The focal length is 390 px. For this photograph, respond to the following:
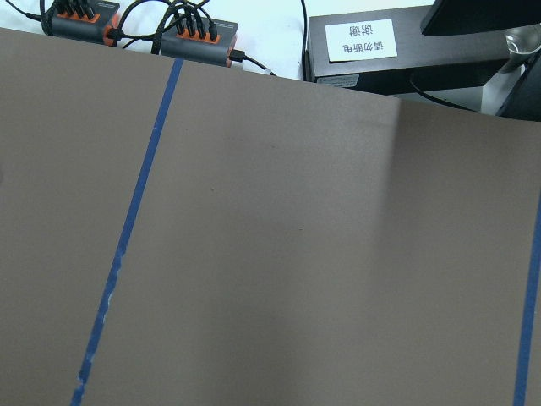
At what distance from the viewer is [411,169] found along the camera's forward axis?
400 mm

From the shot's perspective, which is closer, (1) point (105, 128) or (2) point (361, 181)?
(2) point (361, 181)

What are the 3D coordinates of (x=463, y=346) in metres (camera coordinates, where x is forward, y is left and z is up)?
(0.365, -0.180, -0.135)

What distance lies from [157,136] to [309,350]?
270mm

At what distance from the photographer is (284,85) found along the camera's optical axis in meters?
0.426

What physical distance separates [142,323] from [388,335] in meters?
0.239

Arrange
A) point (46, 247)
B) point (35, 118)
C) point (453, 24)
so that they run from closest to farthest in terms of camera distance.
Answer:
point (453, 24), point (46, 247), point (35, 118)

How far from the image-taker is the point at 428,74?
1.566 ft

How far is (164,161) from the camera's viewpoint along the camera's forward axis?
0.417m

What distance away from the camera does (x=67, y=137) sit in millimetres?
428

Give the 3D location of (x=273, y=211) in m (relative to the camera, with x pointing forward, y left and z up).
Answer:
(0.400, -0.002, -0.010)

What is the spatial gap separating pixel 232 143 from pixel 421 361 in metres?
0.283

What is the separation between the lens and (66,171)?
421 mm

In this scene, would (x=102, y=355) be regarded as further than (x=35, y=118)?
No

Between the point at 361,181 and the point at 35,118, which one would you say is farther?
the point at 35,118

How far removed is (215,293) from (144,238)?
0.093 meters

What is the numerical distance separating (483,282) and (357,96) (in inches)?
8.80

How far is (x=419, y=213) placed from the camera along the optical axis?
39.1 cm

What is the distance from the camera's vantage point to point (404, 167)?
40.1cm

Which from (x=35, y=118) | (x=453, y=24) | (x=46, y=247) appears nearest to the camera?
(x=453, y=24)

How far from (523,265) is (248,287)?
268mm

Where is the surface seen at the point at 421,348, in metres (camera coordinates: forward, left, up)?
(0.367, -0.141, -0.138)

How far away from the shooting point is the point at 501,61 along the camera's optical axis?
0.461 m
